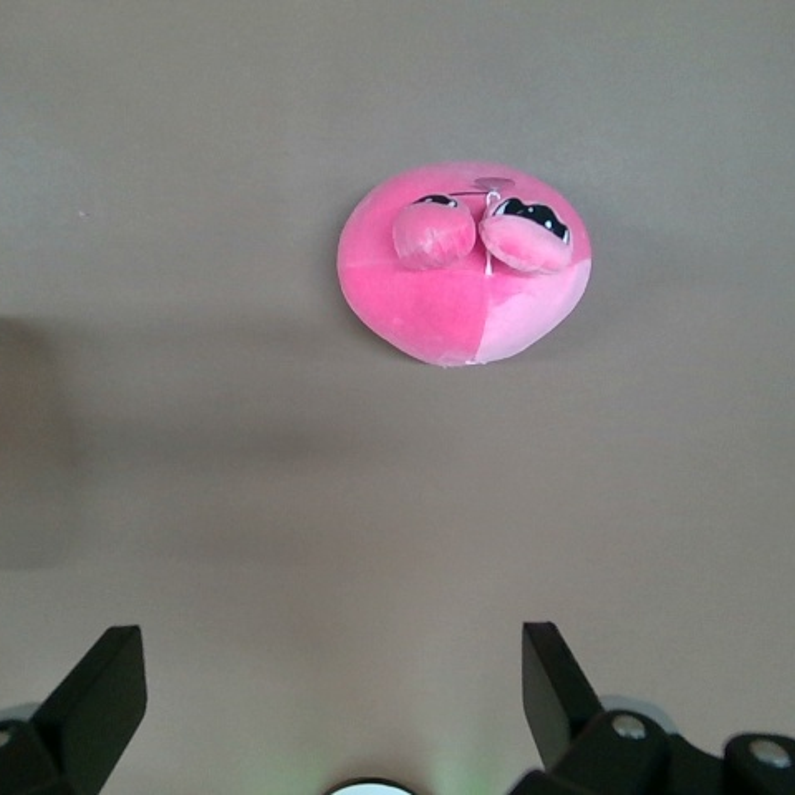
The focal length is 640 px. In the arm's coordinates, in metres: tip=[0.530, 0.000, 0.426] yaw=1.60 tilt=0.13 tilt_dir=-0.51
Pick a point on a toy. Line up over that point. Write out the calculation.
Toy: at (462, 264)
Going straight down, the gripper lands at: (391, 359)
Gap right in the image ≈ 0.051 m
Gap up in the image ≈ 0.087 m
Image right, in the arm's axes = (cos(yaw), sin(yaw)) = (cos(1.60), sin(1.60)) = (-0.029, 1.000)
Image up, in the arm's axes = (-sin(yaw), cos(yaw)) = (-1.000, -0.029)
Move = gap right × image right + gap up × image up = 0.051 × (-0.029, 1.000) + 0.087 × (-1.000, -0.029) = (-0.088, 0.048) m
Target = tip + move = (0.530, 0.000) + (-0.088, 0.048) = (0.442, 0.048) m
Distance to move = √((-0.088)² + 0.048²) = 0.100 m
Lined up to begin with (within 0.02 m)? 0.100 ≥ 0.02, so no
